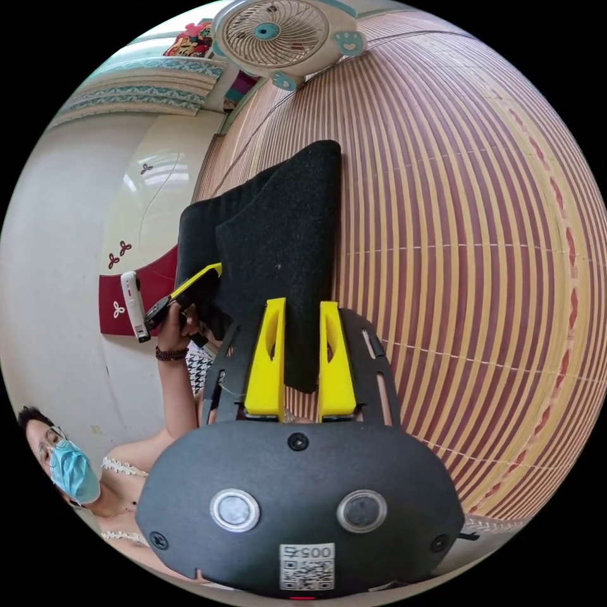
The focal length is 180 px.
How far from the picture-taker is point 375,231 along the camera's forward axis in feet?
0.448

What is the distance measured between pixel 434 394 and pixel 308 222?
185 mm

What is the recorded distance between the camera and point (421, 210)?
0.105 meters

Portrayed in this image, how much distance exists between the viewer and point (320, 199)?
0.503 feet

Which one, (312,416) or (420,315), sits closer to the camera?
(420,315)

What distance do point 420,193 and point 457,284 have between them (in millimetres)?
74

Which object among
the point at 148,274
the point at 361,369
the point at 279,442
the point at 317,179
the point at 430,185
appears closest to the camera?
the point at 279,442

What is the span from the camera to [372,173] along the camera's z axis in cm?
13.2

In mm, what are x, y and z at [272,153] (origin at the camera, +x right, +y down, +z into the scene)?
(-66, -299, 265)

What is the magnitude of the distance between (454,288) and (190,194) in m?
1.385

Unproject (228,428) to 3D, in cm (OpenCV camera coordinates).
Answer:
(-2.5, 3.9, 4.6)

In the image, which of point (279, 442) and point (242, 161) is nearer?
point (279, 442)

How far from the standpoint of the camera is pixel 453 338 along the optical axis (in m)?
0.094

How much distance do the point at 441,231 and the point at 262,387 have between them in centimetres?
14.5

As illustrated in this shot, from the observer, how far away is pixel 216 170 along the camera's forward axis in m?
0.769

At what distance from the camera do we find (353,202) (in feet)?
0.496

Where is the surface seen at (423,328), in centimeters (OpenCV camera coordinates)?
(8.4, 1.5, 11.0)

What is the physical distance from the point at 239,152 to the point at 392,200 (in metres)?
0.684

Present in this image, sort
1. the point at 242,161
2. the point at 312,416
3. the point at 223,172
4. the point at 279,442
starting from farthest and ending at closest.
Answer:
the point at 223,172, the point at 242,161, the point at 312,416, the point at 279,442

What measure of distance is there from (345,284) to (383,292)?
40 mm

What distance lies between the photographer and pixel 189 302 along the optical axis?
293 millimetres

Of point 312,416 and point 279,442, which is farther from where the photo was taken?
point 312,416

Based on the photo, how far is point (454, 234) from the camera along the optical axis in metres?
0.090
